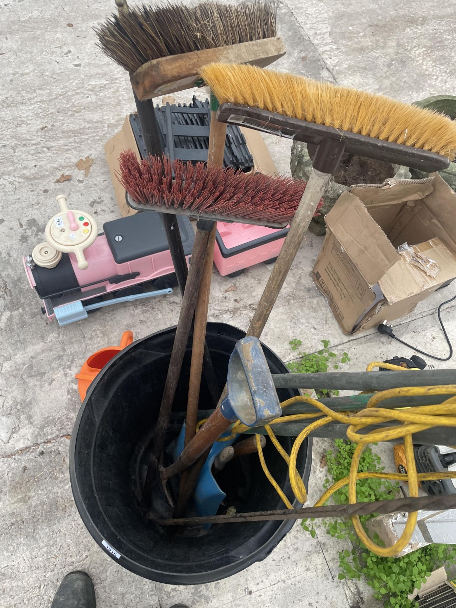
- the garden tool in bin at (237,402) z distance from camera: 0.70m.
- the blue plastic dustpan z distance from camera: 0.98m.
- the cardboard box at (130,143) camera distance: 1.53m.
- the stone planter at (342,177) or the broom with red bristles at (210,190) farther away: The stone planter.
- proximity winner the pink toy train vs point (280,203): Point (280,203).
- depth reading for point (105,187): 1.69m.
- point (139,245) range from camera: 1.29m.
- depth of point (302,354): 1.47m.
